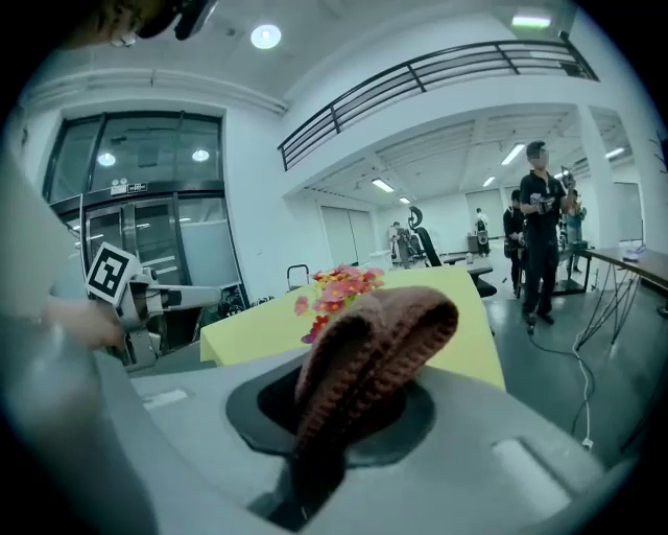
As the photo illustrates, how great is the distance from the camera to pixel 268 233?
2.987 m

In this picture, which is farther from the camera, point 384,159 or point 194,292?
point 384,159

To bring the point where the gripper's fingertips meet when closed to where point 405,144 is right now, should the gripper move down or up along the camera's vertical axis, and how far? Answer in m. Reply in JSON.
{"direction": "up", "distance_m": 2.314}

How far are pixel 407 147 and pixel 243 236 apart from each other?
3.474 meters

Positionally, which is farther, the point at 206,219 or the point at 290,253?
the point at 290,253

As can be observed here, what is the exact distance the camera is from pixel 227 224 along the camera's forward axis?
8.551 ft

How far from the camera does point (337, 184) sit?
12.683 feet

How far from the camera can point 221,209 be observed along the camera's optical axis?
2548mm

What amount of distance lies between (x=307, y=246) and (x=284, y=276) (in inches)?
38.40

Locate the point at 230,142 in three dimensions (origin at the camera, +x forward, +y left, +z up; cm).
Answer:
(225.5, 208.3, 248.9)

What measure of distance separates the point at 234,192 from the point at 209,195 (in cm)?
51.9

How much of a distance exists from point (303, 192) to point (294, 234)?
45.76 inches

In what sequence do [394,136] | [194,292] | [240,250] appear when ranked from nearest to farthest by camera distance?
[194,292] → [394,136] → [240,250]

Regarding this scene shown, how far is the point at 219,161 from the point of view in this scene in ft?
7.929

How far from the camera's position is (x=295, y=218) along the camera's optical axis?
352.6 centimetres

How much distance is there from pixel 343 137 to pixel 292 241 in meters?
2.290

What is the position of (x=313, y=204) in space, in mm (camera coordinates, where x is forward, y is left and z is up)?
(3972, 594, 1716)

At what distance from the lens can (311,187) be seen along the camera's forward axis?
3.782 metres

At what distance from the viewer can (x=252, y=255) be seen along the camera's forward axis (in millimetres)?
2714

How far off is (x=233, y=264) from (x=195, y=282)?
754mm

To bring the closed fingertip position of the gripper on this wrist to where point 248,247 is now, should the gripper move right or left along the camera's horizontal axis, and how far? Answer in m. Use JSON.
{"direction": "left", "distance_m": 1.596}

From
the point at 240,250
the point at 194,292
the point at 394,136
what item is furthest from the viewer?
the point at 240,250

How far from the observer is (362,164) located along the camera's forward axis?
9.686 ft

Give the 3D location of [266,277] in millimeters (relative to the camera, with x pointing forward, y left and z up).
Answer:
(2923, 1352, -161)

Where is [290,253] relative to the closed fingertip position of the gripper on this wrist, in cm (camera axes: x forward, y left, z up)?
(327.5, 99.2, 40.0)

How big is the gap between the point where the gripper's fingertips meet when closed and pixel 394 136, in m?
2.696

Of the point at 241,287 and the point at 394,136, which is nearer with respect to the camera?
the point at 394,136
